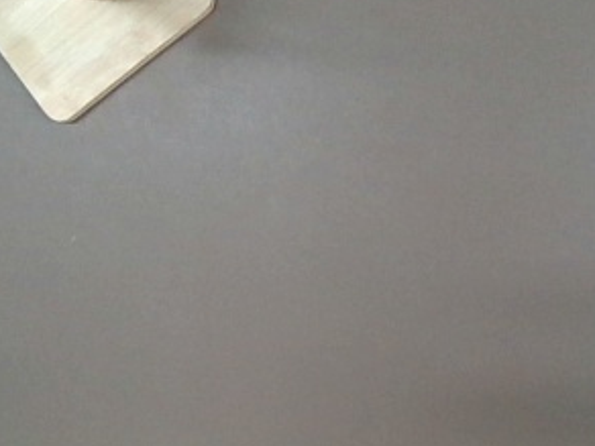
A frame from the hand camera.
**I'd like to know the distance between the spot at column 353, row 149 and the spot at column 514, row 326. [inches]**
Best guess: 7.4 inches.

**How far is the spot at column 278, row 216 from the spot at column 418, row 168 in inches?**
roughly 4.6 inches

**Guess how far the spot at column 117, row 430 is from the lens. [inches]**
It's 25.9 inches away.

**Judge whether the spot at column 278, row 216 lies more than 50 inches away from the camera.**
No

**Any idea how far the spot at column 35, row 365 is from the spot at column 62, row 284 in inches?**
I'd say 2.9 inches.

